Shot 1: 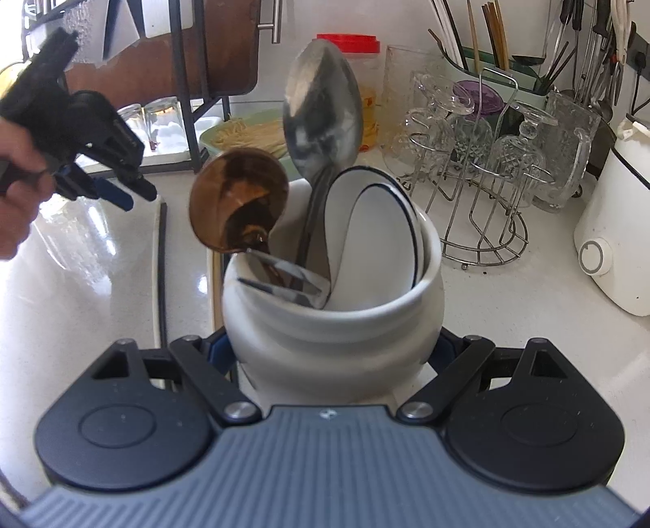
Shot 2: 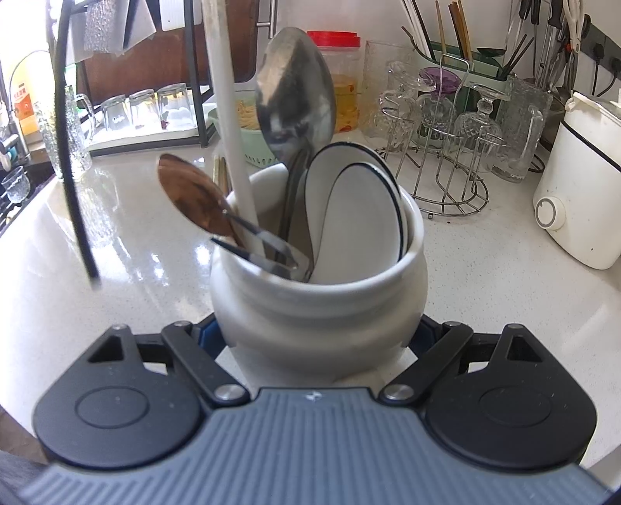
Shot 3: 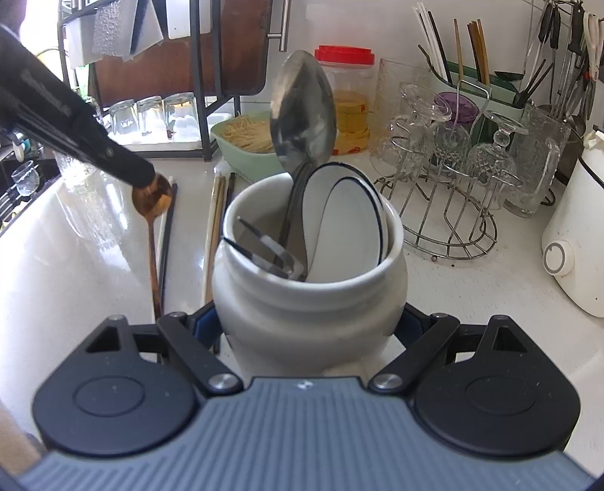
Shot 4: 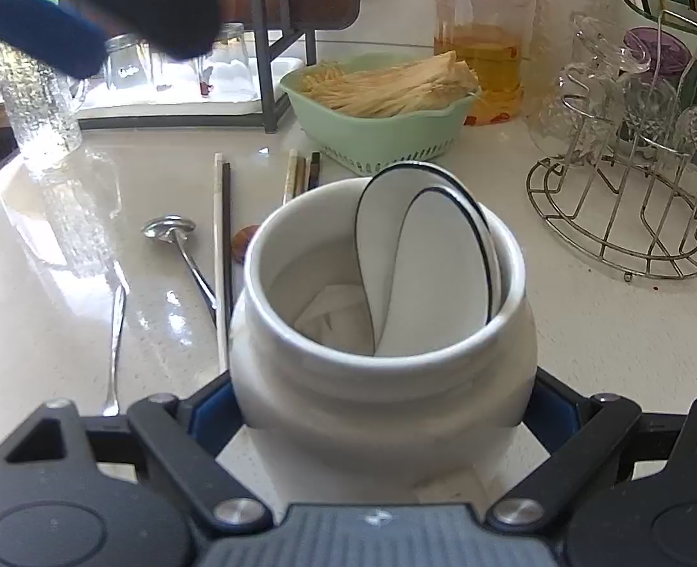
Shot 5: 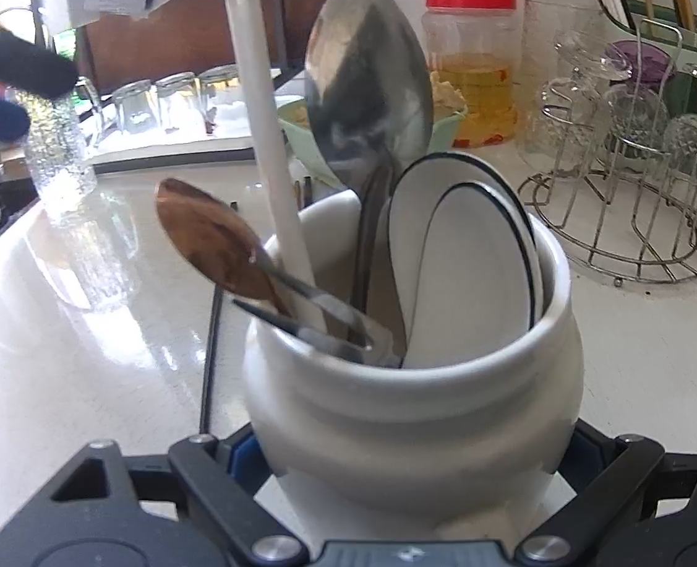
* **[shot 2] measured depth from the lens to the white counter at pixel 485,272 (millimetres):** 234
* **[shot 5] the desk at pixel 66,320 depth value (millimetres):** 291
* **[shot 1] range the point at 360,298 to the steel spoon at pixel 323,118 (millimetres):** 56
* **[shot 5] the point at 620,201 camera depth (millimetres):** 331
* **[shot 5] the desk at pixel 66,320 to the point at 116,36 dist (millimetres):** 395
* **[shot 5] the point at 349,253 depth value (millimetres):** 100
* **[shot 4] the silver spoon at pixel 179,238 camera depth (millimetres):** 309
